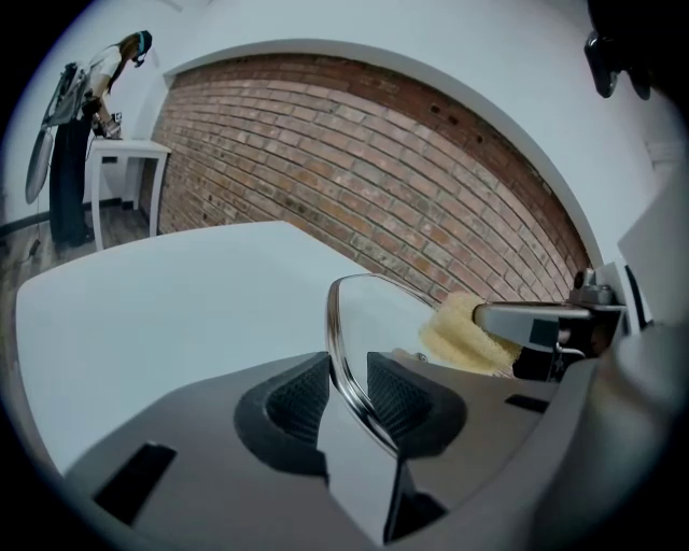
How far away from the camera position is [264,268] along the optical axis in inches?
9.93

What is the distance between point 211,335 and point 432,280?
0.646 meters

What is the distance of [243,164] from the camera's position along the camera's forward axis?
58.1 cm

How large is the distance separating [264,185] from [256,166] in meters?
0.103

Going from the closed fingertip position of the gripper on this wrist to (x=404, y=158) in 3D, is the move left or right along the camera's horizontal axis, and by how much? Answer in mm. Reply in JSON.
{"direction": "right", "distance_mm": 190}

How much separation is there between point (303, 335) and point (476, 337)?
0.186 metres

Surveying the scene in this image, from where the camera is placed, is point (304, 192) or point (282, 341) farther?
point (304, 192)

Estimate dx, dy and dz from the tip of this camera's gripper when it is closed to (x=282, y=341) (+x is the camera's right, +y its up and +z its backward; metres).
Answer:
(-0.079, -0.022, -0.056)

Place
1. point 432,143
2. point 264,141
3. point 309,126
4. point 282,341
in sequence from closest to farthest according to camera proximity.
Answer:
point 282,341 → point 432,143 → point 309,126 → point 264,141

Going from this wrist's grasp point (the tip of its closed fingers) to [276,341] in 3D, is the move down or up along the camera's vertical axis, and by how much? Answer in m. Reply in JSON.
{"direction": "down", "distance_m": 0.021}

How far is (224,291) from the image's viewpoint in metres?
0.173

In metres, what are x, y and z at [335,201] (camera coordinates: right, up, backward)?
(-0.041, 0.264, -0.565)

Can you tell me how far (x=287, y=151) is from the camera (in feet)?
1.754

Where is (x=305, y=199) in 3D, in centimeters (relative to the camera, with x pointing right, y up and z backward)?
(-15.9, 28.6, -58.3)

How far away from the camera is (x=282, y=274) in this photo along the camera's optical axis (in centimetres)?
26.5

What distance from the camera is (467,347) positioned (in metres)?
0.127

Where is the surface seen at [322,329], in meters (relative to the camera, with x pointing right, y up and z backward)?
(-0.032, -0.076, -0.211)

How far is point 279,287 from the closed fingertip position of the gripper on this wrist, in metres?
0.169

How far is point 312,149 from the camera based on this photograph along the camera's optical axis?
518 mm

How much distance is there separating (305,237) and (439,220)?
1.506ft

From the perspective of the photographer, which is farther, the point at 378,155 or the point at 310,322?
the point at 378,155

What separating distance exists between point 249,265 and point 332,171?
0.476 m

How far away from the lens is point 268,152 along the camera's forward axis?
54.8 cm

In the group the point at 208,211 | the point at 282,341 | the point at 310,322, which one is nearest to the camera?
the point at 282,341

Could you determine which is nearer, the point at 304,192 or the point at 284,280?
the point at 284,280

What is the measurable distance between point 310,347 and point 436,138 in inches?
27.73

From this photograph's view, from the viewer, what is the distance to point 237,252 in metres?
0.245
